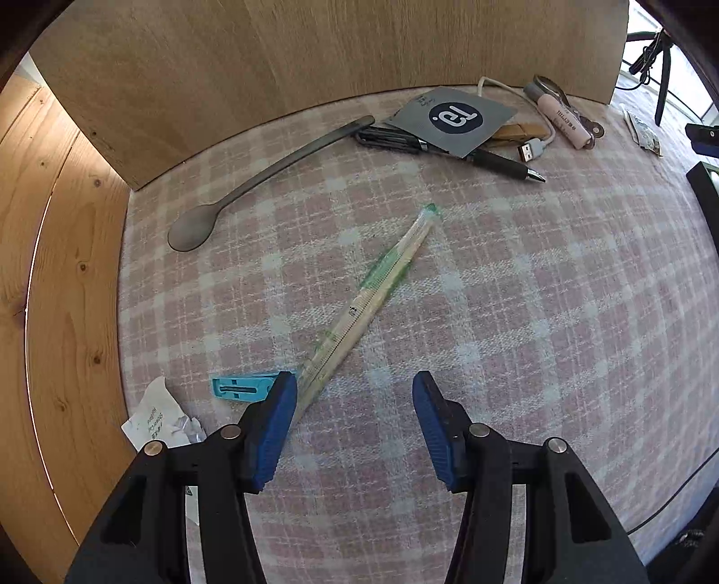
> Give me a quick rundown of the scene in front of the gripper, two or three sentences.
A two-fingered gripper is over a cloth-covered surface with a long thin wrapped item near the middle and a small blue object beside it. A spoon, pens, a gray card with a round logo, a USB cable and a small pink tube are along the far side. There's a torn-looking white packet at the lower left and wooden boards along the left and back.
> Let me know the depth of the pink checked cloth seen at (x=516, y=315).
124 mm.
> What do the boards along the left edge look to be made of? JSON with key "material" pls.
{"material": "wood"}
> how about the small blue clip seen at (x=243, y=387), is it farther than 300 mm from the camera
Return a boolean.
False
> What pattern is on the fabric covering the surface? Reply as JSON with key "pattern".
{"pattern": "plaid"}
